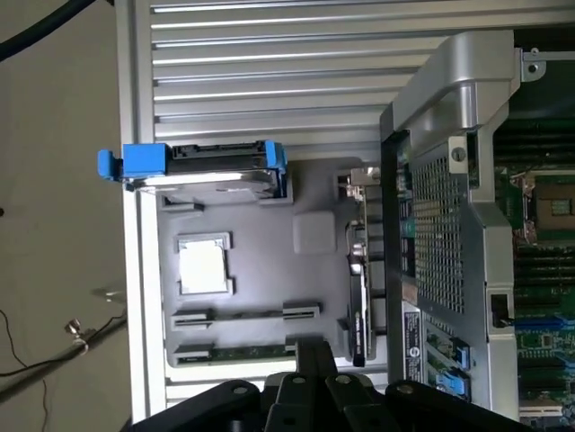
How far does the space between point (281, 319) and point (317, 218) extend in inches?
6.69

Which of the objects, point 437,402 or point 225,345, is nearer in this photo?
point 437,402

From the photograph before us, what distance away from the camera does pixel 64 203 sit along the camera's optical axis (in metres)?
1.218

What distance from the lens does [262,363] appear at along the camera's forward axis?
371 millimetres

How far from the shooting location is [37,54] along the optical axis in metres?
1.237

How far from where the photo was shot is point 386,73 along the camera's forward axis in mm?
382

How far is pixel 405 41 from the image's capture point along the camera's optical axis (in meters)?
0.382

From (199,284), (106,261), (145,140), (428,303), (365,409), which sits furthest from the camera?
(106,261)

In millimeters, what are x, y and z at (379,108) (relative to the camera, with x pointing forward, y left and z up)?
(380, -100, 120)

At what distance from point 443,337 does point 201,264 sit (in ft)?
0.749

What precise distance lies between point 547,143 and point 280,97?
28.0cm

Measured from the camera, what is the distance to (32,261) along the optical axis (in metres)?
1.210

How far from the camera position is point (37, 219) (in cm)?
121.6

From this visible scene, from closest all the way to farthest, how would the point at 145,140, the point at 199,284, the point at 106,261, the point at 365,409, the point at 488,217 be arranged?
the point at 365,409, the point at 488,217, the point at 199,284, the point at 145,140, the point at 106,261

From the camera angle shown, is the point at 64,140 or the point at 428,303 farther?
the point at 64,140

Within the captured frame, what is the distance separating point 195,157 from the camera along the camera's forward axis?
0.735 feet

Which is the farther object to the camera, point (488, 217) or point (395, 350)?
point (395, 350)

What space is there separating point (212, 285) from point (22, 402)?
4.295 feet

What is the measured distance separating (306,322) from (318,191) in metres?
0.137

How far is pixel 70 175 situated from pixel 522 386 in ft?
4.454

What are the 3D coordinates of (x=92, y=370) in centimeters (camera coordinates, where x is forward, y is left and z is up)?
(119.3, 66.1, -51.2)

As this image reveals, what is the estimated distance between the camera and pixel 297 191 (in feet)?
1.221

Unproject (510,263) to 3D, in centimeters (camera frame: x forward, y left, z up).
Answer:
(20.6, -13.2, -2.5)
